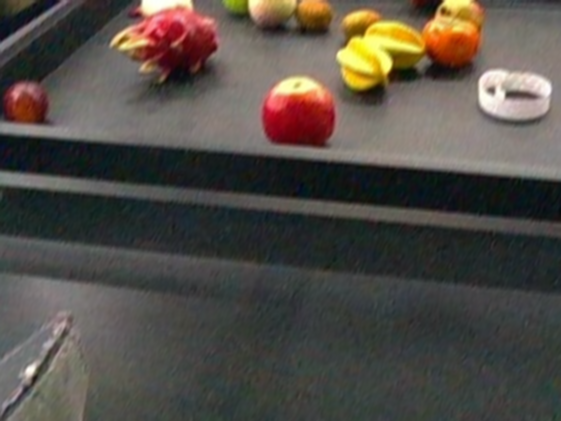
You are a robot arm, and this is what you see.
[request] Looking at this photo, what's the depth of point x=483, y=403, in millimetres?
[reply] 656 millimetres, roughly.
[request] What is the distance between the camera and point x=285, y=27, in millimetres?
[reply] Maybe 1354 millimetres.
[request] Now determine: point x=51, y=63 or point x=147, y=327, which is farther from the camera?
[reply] Point x=51, y=63 sits farther back.
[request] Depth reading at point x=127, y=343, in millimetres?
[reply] 739 millimetres or so.
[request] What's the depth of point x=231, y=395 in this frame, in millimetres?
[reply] About 682 millimetres.
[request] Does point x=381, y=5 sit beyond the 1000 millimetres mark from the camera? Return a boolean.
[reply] true
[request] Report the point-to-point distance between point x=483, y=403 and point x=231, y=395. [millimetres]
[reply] About 209 millimetres.
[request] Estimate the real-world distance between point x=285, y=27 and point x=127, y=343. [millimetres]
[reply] Estimated: 767 millimetres.
